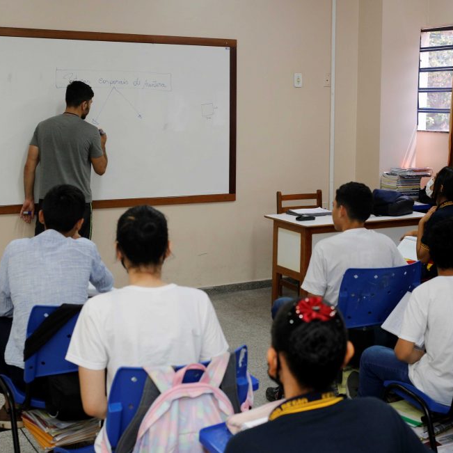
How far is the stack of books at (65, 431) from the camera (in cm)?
248.2
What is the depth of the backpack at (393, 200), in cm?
538.3
